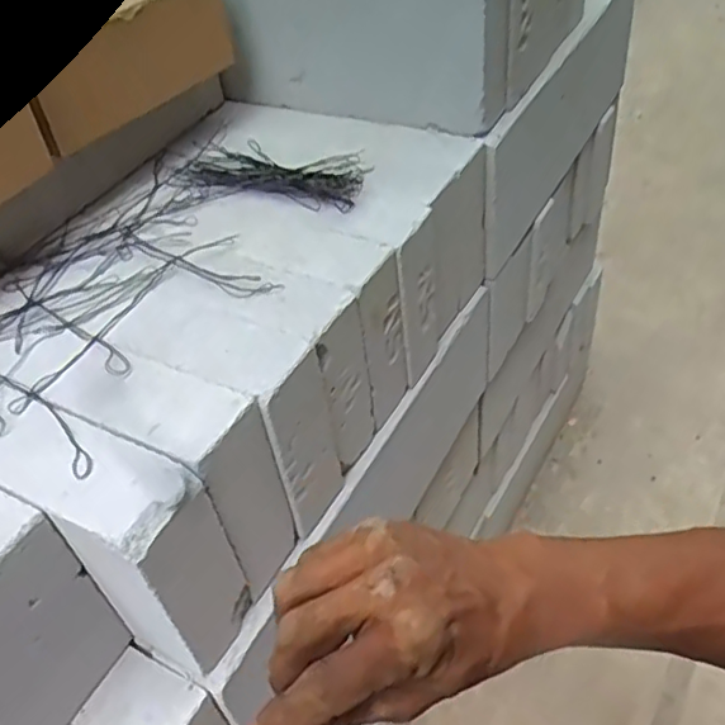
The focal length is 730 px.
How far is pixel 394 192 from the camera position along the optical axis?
77.0 centimetres

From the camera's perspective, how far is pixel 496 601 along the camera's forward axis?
297 mm

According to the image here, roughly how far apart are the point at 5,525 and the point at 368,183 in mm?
479

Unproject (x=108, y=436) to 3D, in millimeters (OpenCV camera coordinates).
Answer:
(-192, 56, 550)

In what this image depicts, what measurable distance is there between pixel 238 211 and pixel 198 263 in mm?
87

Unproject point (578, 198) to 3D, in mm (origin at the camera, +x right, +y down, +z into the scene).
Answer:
(386, -293, 1302)

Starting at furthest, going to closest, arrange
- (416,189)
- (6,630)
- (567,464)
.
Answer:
(567,464) > (416,189) > (6,630)

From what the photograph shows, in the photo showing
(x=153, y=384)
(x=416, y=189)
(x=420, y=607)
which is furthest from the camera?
(x=416, y=189)

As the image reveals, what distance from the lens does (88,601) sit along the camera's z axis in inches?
22.77

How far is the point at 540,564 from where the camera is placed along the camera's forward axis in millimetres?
317

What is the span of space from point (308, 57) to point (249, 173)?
0.641 ft

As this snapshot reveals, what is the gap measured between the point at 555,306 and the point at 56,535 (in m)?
1.140

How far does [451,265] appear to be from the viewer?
0.840 m

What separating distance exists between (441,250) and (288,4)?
356 mm

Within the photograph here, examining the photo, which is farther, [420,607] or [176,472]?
[176,472]

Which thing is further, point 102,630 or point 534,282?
point 534,282

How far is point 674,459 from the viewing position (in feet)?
5.446

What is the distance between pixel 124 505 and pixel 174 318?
0.202 metres

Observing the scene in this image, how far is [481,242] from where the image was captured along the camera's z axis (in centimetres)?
91.9

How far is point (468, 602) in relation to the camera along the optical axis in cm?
28.6

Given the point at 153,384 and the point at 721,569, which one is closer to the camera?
the point at 721,569

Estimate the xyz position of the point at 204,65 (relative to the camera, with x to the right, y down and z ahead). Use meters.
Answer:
(-0.180, -0.339, 0.831)

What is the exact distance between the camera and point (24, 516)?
0.509 meters
